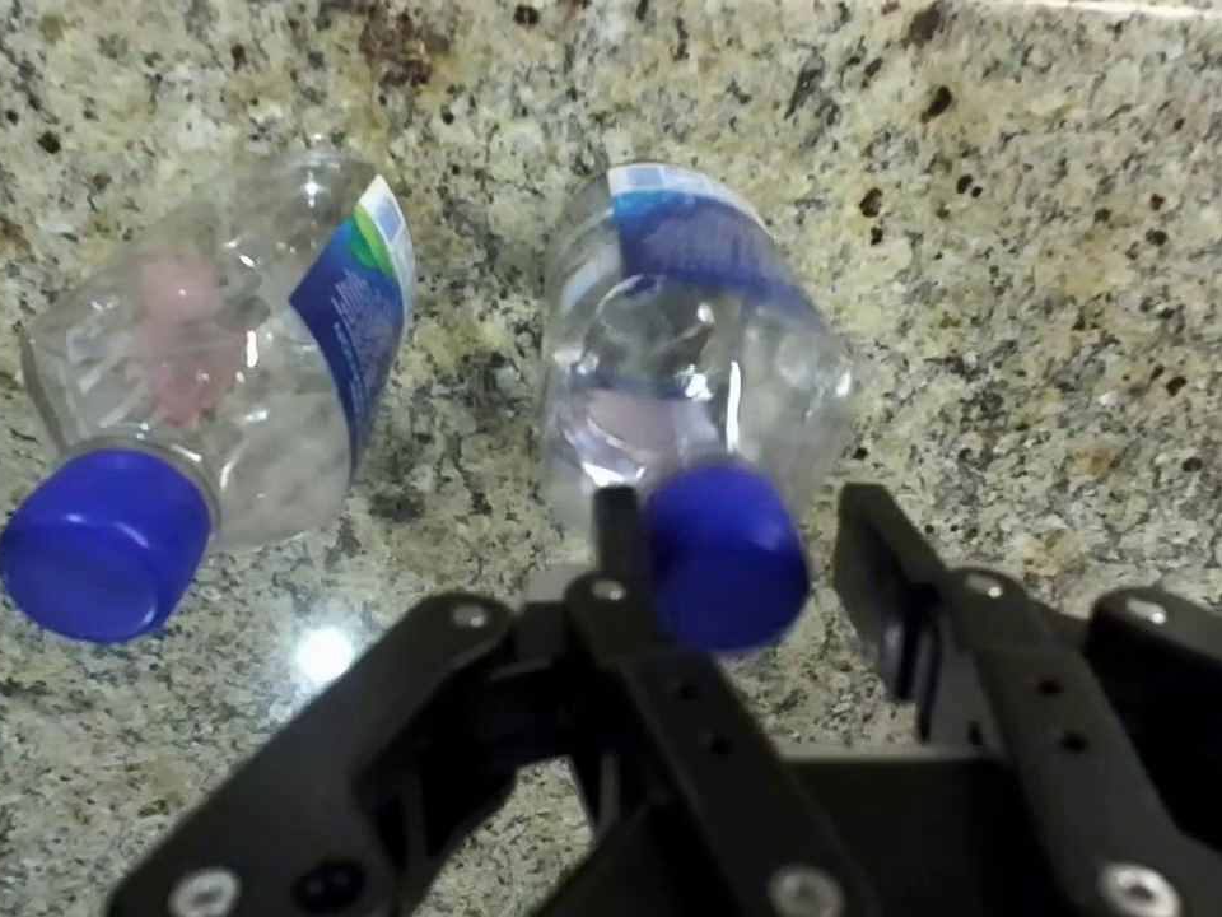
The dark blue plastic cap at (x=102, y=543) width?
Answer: 2.9 cm
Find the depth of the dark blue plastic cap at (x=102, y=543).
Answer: 15.3 cm
